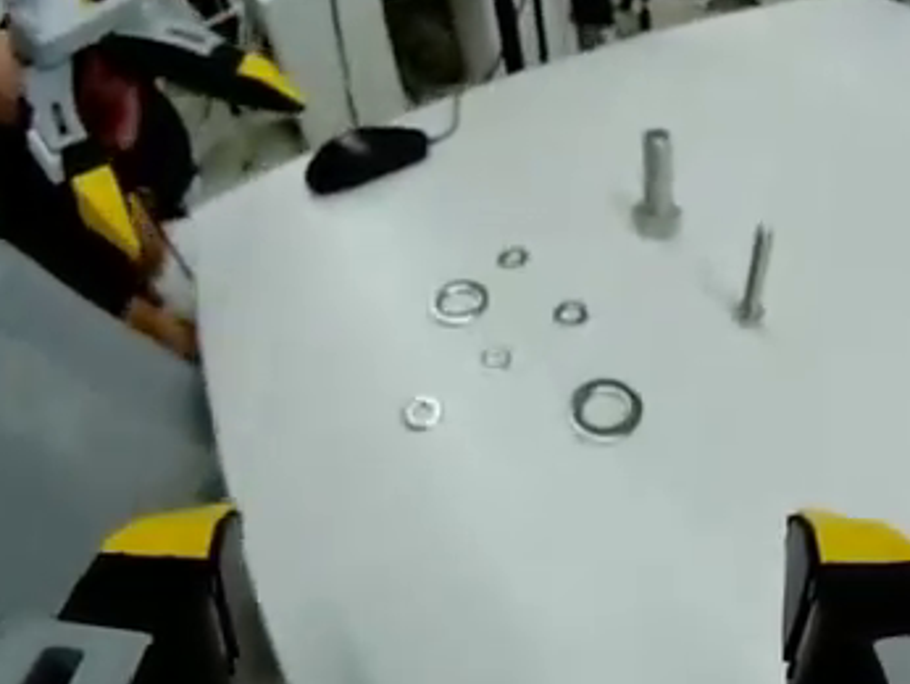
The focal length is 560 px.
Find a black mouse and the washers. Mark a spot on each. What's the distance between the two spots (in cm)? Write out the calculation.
Black mouse: pixel (366, 159), depth ≈ 45.0 cm
Washers: pixel (606, 406), depth ≈ 25.8 cm
Gap across the image ≈ 22.4 cm
Depth gap = 45.0 - 25.8 = 19.2 cm
Straight-line distance = √(gap across the image² + depth gap²) = √(22.4² + 19.2²) = 29.5 cm
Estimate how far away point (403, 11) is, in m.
2.04
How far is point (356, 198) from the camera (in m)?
0.44
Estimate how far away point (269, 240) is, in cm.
42.0
